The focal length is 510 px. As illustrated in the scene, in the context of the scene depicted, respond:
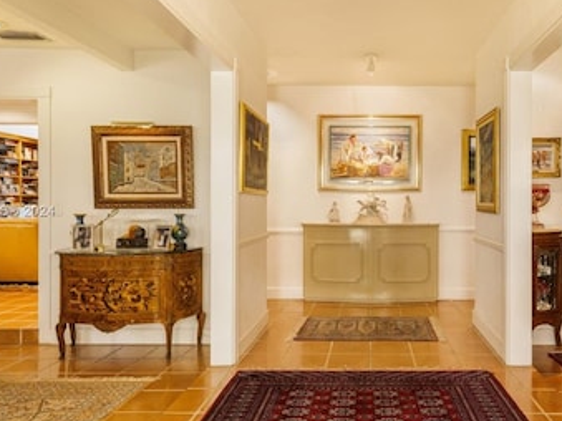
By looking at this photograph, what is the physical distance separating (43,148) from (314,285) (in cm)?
313

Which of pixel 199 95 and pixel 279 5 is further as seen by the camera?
pixel 199 95

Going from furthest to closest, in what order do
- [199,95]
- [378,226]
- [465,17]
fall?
[378,226] > [199,95] > [465,17]

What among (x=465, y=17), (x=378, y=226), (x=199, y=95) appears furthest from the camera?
(x=378, y=226)

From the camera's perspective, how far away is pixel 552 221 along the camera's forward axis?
169 inches

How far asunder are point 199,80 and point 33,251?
4075 millimetres

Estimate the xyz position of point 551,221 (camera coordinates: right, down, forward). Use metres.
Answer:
(2.45, 0.10, 4.30)

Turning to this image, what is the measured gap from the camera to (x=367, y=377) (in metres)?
3.46

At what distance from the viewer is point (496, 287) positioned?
3957 mm

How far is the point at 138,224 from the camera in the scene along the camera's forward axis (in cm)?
476

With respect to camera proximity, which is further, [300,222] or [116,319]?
[300,222]

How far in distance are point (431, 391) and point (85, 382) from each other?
2.33 meters

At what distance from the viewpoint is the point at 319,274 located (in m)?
6.21

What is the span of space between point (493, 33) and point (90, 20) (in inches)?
122

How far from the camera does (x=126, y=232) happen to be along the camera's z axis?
475 centimetres

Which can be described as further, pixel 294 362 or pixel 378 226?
pixel 378 226

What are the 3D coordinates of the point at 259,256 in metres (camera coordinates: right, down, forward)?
(-0.17, 0.42, 4.81)

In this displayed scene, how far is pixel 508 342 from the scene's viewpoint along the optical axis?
3.58m

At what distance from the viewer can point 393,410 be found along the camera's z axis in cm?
288

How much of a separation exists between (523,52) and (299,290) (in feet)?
13.4

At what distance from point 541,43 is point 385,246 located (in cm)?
346

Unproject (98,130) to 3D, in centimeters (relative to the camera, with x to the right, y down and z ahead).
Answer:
(-153, -69, 478)

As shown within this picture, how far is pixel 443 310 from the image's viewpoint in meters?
5.52
